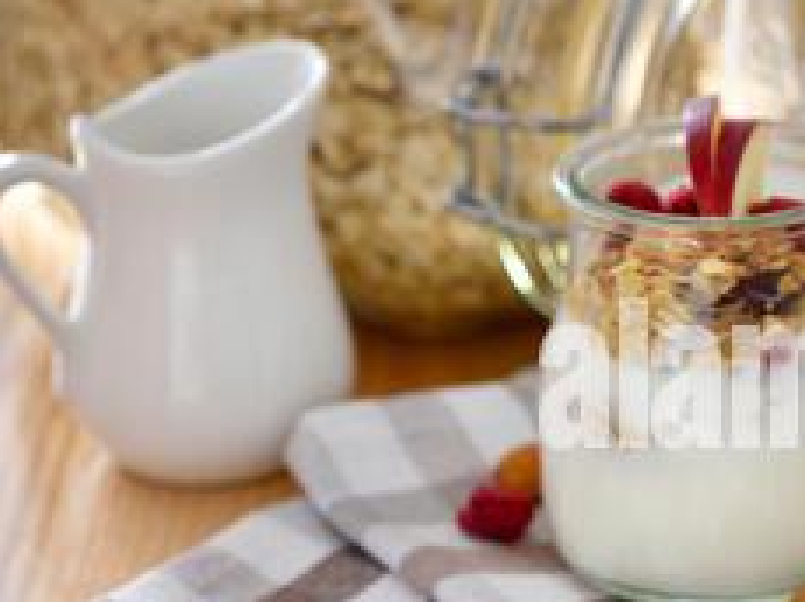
What depth would a depth sensor at the camera report for the white ceramic pitcher in m? Tell me briefly. Answer: 0.91 m or so.
